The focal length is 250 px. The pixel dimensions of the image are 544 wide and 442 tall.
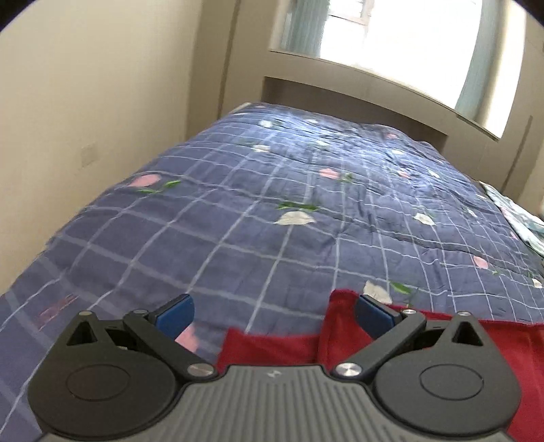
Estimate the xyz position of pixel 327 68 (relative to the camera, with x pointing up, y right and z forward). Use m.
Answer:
(1.089, 0.338, 1.363)

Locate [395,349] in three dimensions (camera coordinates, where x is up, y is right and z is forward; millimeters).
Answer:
(-37, 39, 68)

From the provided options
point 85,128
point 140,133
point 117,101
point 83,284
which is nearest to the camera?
point 83,284

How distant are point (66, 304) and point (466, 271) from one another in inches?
21.27

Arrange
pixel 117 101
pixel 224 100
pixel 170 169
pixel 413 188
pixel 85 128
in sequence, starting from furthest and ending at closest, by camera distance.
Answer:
pixel 224 100, pixel 117 101, pixel 85 128, pixel 413 188, pixel 170 169

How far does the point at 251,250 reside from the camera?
28.7cm

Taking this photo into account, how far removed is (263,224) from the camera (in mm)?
330

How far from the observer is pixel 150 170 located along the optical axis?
39.0 centimetres

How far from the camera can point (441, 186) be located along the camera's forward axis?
2.080 feet

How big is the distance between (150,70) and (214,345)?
1506 mm

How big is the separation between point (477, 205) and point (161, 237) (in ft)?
2.78

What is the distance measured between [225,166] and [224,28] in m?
1.55

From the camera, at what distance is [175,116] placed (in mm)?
1530

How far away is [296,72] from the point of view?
141.6 cm

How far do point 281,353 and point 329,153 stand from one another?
560 millimetres

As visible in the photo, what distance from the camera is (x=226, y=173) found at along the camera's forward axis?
42.0 cm

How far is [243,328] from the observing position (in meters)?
0.20

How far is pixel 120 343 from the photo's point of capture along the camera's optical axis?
8.1 centimetres

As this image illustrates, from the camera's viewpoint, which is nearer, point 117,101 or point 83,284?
point 83,284

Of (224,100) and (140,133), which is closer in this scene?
(140,133)

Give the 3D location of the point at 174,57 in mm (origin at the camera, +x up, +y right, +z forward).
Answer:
(1137, -643, 1217)

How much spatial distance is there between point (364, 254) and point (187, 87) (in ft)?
5.88

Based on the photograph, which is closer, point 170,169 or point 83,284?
point 83,284
